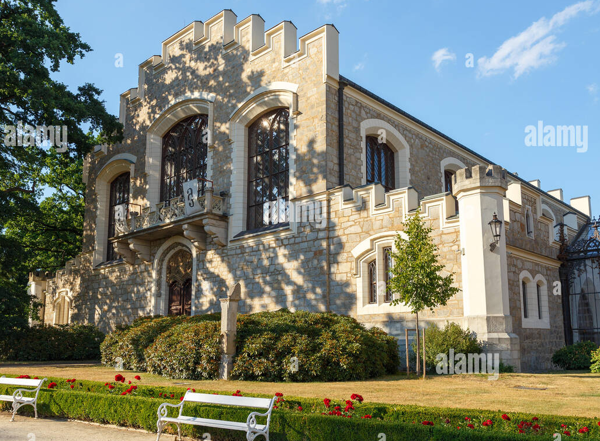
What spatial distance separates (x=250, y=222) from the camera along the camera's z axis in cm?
2126

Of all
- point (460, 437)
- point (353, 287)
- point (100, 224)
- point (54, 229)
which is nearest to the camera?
point (460, 437)

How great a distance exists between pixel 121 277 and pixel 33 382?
15859 mm

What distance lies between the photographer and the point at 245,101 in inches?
840

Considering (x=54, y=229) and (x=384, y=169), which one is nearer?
(x=384, y=169)

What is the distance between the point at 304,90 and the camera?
19.5 m

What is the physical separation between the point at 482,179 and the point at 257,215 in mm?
9339

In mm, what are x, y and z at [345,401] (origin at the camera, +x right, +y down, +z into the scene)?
(704, 2796, 8144)

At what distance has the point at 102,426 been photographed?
9.22m

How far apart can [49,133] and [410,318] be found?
18.8m

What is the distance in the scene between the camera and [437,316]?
15.1 m

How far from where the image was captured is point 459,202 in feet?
49.1

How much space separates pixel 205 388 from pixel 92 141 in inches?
756

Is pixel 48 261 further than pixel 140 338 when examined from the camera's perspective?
Yes

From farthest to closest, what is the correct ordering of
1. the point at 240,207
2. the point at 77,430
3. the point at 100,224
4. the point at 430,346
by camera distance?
the point at 100,224, the point at 240,207, the point at 430,346, the point at 77,430

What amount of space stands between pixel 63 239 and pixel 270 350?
87.6ft

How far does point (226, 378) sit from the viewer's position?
1335 centimetres

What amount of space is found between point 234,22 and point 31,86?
8.80 metres

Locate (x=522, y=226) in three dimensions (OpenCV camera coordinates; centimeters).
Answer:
(713, 21, 1715)

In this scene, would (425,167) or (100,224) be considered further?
(100,224)

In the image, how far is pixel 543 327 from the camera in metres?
17.2

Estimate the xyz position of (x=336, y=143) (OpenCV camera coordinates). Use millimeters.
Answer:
(1281, -2706, 19016)

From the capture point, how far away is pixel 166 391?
9.94 metres
